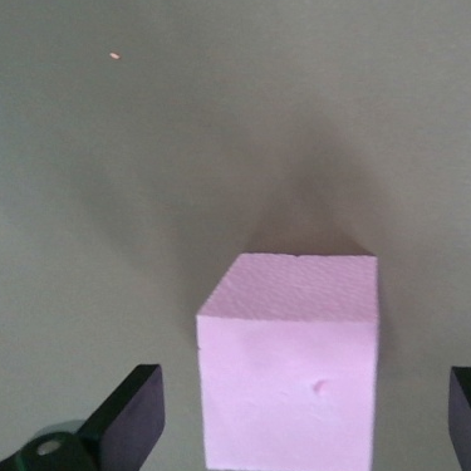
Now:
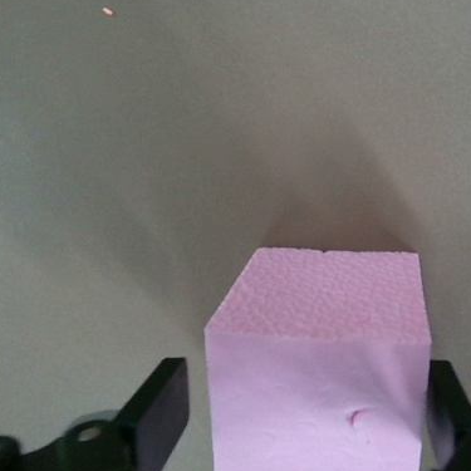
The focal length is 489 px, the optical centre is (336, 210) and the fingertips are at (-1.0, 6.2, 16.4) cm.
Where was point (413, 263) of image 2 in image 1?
[371, 264]
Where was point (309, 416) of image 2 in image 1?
[282, 386]
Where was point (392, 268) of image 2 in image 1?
[353, 268]
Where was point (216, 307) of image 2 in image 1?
[205, 299]
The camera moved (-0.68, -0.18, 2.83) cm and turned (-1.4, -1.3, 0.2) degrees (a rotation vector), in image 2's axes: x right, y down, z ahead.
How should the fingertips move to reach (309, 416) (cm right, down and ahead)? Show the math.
In image 1: (282, 386)
Lens distortion: small
Corrected for the turn = (282, 386) rotated by (1.4, 1.3, -0.2) degrees = (294, 372)
Parallax in y = 372 - 416 = -44 px
Pixels from centre = 372 - 210 = 162 px
Depth = (focal length * move down - pixels from centre * move ahead) / parallax = (489 * (-0.18) - 162 * 2.83) / (-44) = (-88.02 - 458.46) / (-44) = -546.48 / (-44) = 12.4 cm
Right of the camera = (x - centre x) * depth / focal length = (309 - 336) * 12.4 / 489 = -0.7 cm
Down from the camera = (y - centre y) * depth / focal length = (416 - 210) * 12.4 / 489 = 5.2 cm
Offset = (right, down, depth) - fingertips = (-0.7, 5.2, 12.4) - (-1.0, 6.2, 16.4) = (0.3, -1.0, -4.0) cm
Between the fingers? maybe
